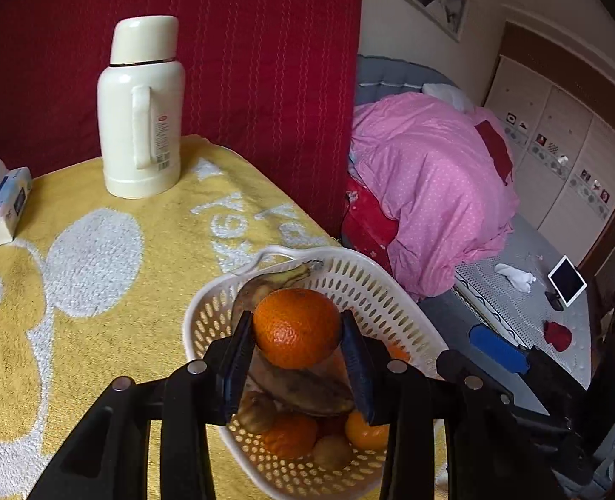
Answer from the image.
Report the depth value at the surface at (370, 222). Answer in meters. Digits only.
=> 1.185
Tell me the distance from the viewpoint to the surface at (81, 186). Answer in meters. Digits only.
=> 0.276
How far is the surface at (101, 129) to the surface at (81, 186)? Answer in meters. Digits only.
=> 0.105
